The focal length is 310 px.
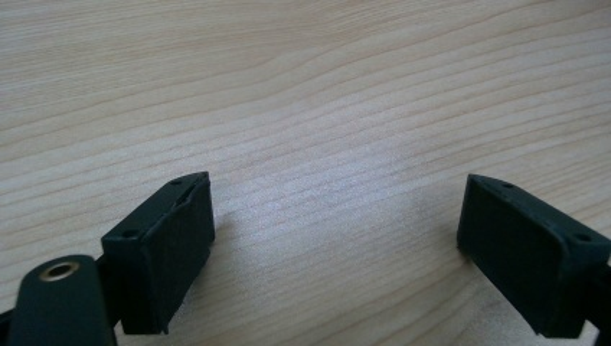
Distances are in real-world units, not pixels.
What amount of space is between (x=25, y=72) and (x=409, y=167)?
16.8 centimetres

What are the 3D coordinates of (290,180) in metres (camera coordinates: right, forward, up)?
(-0.005, 0.112, -0.003)

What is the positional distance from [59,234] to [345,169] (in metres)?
0.099

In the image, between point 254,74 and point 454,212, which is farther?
point 254,74

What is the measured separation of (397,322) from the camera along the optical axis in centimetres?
9.0

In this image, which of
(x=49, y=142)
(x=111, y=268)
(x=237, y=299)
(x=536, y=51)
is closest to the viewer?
(x=111, y=268)

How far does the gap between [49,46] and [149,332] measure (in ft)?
0.491

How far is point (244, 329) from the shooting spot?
3.51 inches

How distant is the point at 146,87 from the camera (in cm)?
13.2

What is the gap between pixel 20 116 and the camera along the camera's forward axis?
0.125 m

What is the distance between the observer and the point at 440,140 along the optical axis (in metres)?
0.121

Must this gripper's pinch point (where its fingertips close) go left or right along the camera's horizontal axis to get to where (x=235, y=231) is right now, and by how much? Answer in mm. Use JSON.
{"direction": "left", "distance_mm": 33}

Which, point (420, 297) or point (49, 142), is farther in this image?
point (49, 142)

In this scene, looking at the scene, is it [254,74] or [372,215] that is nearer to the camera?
[372,215]

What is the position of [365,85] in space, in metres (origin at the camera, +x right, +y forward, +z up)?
(0.026, 0.134, 0.037)

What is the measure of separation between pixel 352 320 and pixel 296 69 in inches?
4.02

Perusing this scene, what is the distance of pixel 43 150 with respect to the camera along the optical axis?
117 millimetres

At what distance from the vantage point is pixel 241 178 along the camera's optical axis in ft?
0.369

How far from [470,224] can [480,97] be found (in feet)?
0.236

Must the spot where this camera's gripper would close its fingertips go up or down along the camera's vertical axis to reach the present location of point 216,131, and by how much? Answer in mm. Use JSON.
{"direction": "up", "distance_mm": 22}

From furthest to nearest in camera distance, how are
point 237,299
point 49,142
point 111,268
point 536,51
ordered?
point 536,51
point 49,142
point 237,299
point 111,268

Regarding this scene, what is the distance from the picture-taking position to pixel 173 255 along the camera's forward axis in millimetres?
68

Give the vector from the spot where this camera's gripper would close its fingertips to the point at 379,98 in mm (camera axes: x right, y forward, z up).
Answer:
(21, 18, 37)

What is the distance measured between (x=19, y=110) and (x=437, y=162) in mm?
167

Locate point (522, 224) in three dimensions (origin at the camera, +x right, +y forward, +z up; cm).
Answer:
(4.8, 6.8, -1.1)

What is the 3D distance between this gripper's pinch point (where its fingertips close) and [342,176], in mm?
6

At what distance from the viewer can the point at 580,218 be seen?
10.6 centimetres
